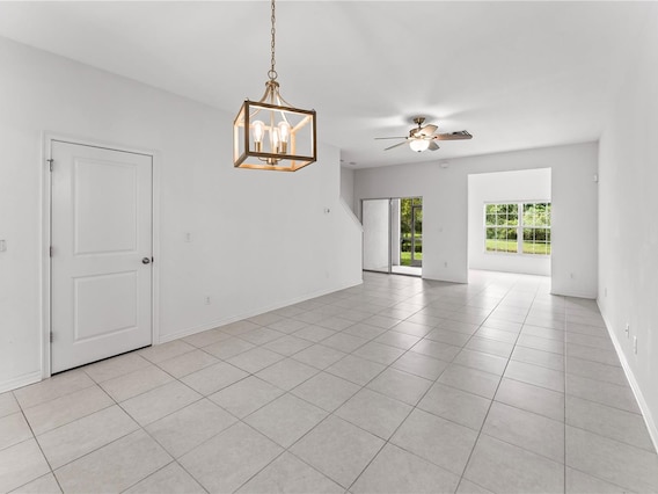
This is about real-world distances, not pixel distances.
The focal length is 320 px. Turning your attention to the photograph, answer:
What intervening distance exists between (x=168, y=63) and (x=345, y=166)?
572 centimetres

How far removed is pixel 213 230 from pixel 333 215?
271 centimetres

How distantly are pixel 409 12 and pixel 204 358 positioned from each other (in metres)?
3.48

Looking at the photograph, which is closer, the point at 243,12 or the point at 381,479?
the point at 381,479

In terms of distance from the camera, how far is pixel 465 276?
23.6 ft

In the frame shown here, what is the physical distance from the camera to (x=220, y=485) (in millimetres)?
1675

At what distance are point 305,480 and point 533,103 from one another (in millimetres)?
4624

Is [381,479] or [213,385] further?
[213,385]

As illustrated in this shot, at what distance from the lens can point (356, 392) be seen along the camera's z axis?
2.57m

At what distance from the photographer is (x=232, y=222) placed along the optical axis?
4363mm

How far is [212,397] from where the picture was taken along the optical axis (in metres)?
2.53

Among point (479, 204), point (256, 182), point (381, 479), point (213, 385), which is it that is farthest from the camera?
point (479, 204)

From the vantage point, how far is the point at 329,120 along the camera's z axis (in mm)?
4672

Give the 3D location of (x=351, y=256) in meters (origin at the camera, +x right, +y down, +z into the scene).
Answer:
(0.50, 0.21, 6.98)

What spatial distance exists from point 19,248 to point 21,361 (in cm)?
95

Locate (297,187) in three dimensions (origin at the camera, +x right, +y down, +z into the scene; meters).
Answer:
(-0.54, -1.01, 5.43)

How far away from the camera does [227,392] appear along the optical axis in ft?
8.52

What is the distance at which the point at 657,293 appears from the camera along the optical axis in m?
1.99

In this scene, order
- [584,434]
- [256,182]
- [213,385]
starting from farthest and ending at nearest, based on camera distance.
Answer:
[256,182] → [213,385] → [584,434]

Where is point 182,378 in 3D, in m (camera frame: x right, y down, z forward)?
(-1.28, 1.15, 2.83)

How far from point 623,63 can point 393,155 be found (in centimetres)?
428

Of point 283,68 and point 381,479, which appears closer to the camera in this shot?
point 381,479

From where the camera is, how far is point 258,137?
1.88m
